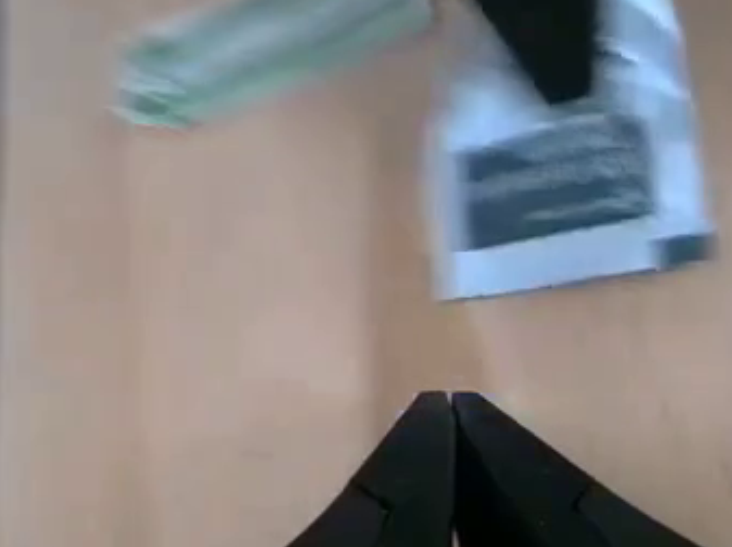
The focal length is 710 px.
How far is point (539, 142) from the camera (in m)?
0.14
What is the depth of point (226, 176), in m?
0.17
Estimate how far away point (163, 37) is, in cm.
19.2
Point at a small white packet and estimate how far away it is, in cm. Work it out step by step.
Position in the image: (563, 185)
Edge pixels: (430, 153), (694, 112)
Apparent size = √((694 − 430)² + (153 − 112)²) = 267 px
Physical size ≈ 5.1 cm
Distance from the camera = focal length × physical size / apparent size = 710 × 5.1 / 267 = 13.6 cm
